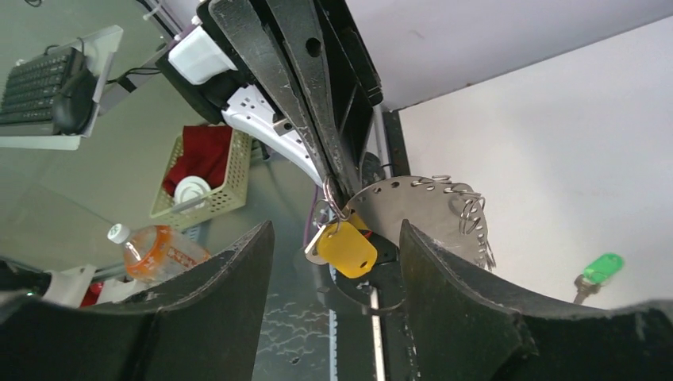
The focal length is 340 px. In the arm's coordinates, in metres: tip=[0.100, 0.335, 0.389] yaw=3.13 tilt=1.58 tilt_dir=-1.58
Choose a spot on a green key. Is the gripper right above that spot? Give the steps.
Green key: pixel (606, 266)
Spot straight below the gripper: (367, 267)
Error right in the image ≈ 0.200 m
Error up in the image ≈ 0.112 m
Image right, in the arm's axes = (cos(yaw), sin(yaw)) = (cos(3.13), sin(3.13)) = (-1.000, 0.012)
Image up, in the arm's axes = (-sin(yaw), cos(yaw)) = (-0.012, -1.000)
Move = error right × image right + error up × image up = 0.200 × (-1.000, 0.012) + 0.112 × (-0.012, -1.000) = (-0.201, -0.110) m
Target = tip + move = (0.100, 0.335) + (-0.201, -0.110) = (-0.101, 0.225) m
Length of the move = √((-0.201)² + (-0.110)²) = 0.229 m
Lined up (within 0.02 m)? 0.229 ≥ 0.02, so no
